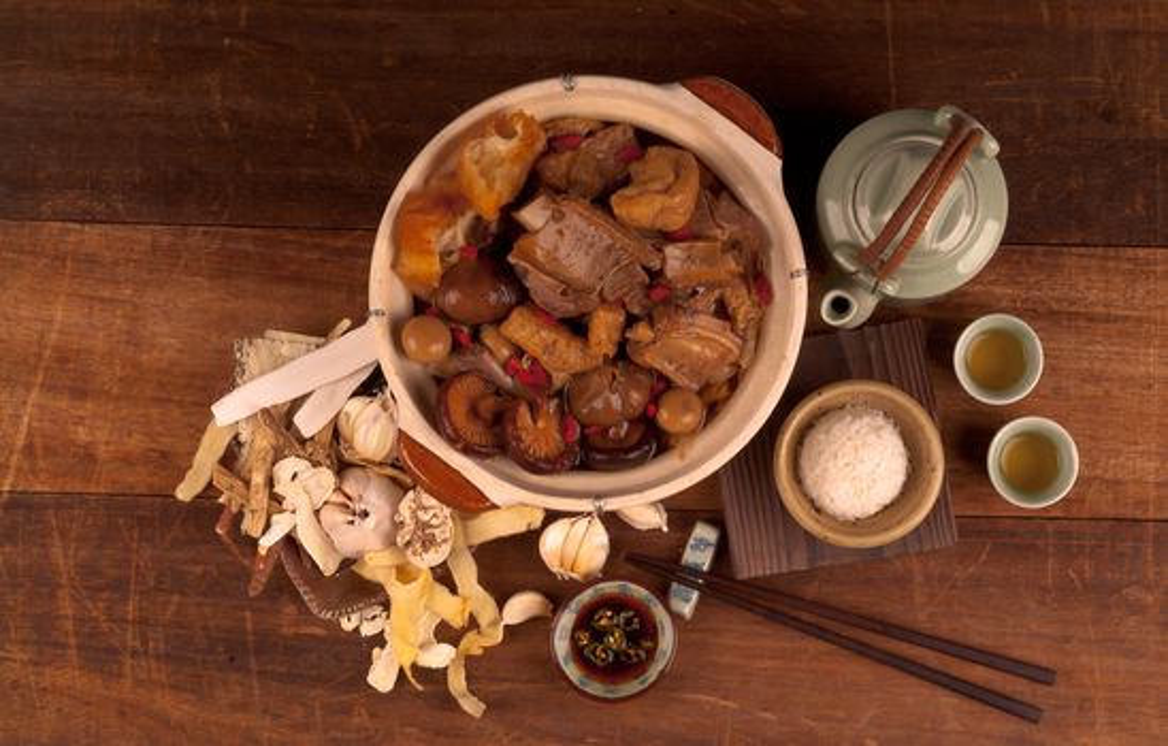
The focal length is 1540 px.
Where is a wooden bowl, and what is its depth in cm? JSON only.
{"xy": [917, 465], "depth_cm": 84.6}
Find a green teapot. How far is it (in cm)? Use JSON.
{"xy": [883, 190], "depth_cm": 82.0}
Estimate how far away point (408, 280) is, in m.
0.788
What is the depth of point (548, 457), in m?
0.793
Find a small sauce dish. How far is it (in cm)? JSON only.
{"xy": [612, 640], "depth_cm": 89.0}
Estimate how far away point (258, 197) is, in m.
0.911
